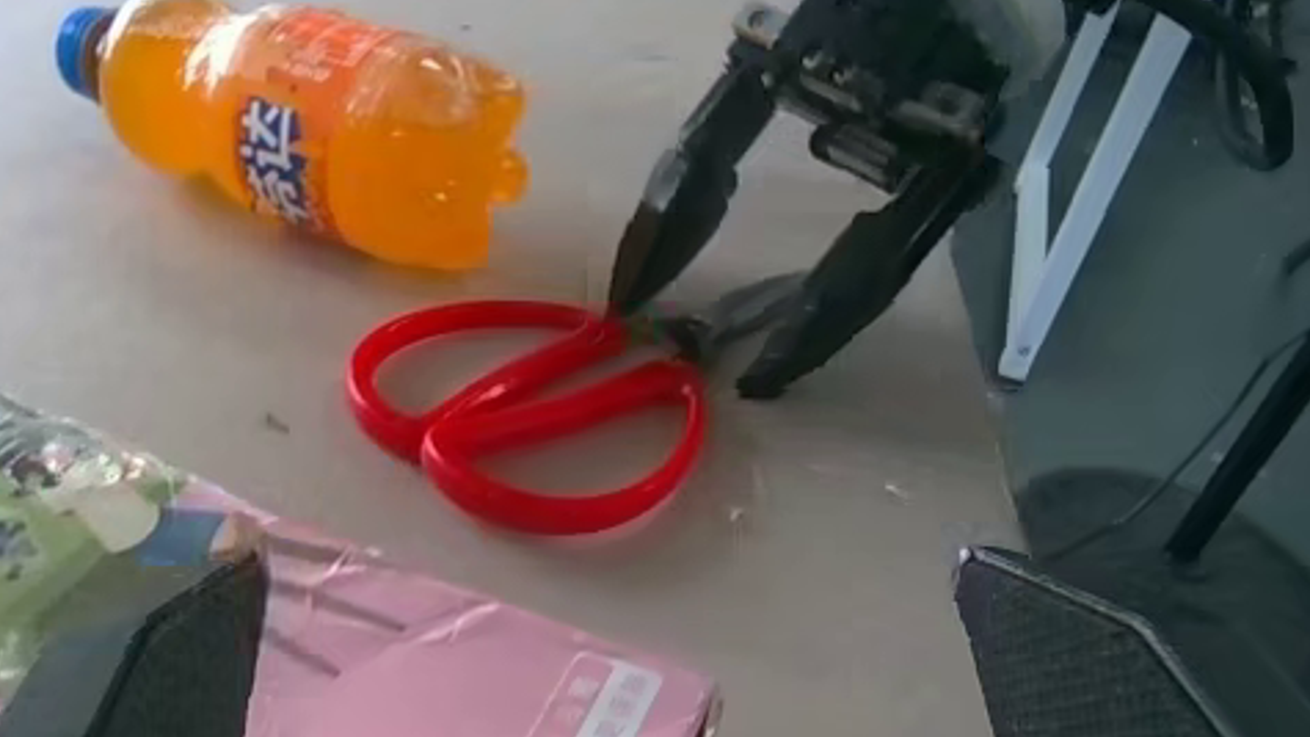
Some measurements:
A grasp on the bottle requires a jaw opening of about six centimetres.
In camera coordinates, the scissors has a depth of twenty-six centimetres.
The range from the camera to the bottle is twenty-eight centimetres.
